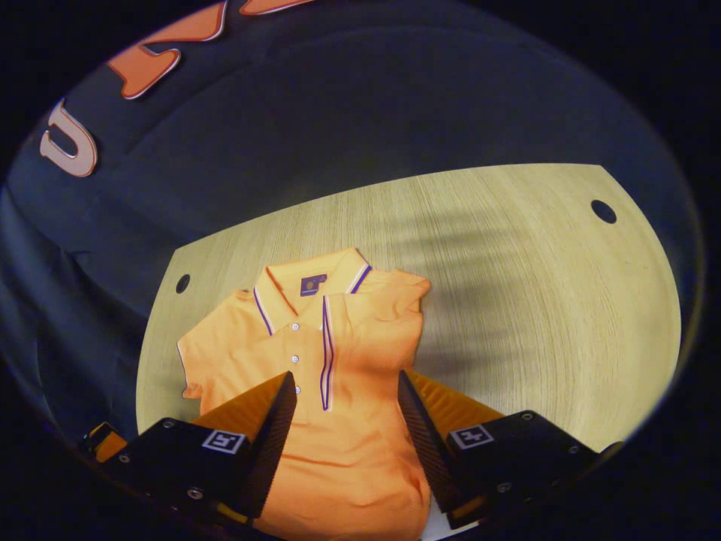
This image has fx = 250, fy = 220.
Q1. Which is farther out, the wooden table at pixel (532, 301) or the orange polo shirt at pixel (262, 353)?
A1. Of the wooden table at pixel (532, 301) and the orange polo shirt at pixel (262, 353), the more remote from the camera is the orange polo shirt.

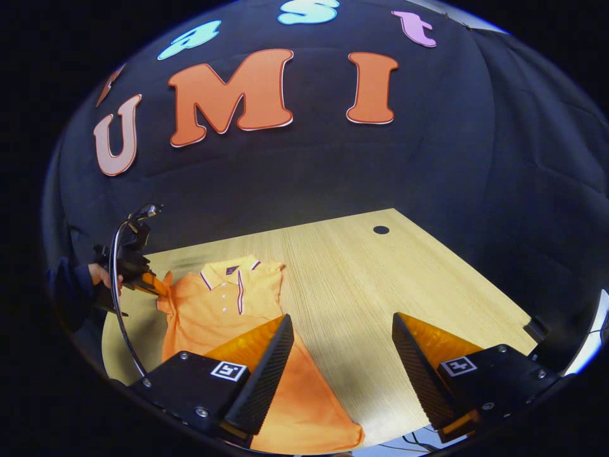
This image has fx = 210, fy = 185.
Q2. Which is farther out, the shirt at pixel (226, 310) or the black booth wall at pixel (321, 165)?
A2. Of the shirt at pixel (226, 310) and the black booth wall at pixel (321, 165), the more remote from the camera is the black booth wall.

